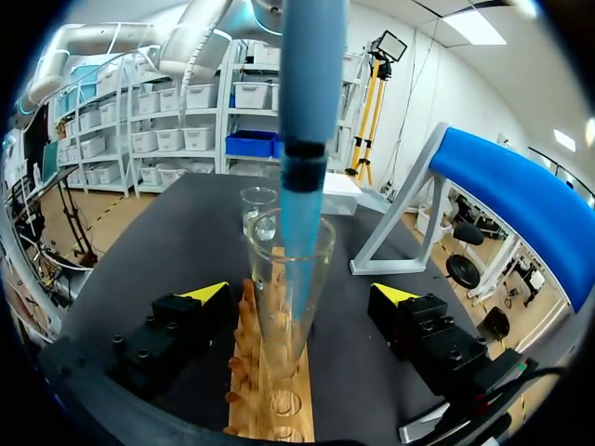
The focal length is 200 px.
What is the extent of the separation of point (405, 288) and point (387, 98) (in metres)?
2.373

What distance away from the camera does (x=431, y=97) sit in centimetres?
183.6

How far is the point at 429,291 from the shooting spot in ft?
0.948

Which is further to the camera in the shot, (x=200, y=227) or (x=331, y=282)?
(x=200, y=227)

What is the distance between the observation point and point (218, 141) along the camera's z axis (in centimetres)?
158.7

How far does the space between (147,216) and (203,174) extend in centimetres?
28.5

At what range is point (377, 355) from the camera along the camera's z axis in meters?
0.191

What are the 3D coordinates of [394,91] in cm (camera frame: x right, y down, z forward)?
(112.9, -153.0, 182.6)

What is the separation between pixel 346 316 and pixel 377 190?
2.528m

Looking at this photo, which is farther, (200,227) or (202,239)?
(200,227)

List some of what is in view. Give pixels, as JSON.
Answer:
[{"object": "clear glass test tube", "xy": [270, 307]}]

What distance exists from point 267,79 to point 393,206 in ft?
6.715

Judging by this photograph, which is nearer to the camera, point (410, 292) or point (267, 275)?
point (267, 275)

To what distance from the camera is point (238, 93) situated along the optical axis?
1326 millimetres

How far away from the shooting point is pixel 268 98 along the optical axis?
147.9cm

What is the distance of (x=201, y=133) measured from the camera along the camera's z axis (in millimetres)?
1537

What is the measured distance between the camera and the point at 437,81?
1.699m

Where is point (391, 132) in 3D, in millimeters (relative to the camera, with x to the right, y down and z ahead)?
(1125, -1061, 2101)
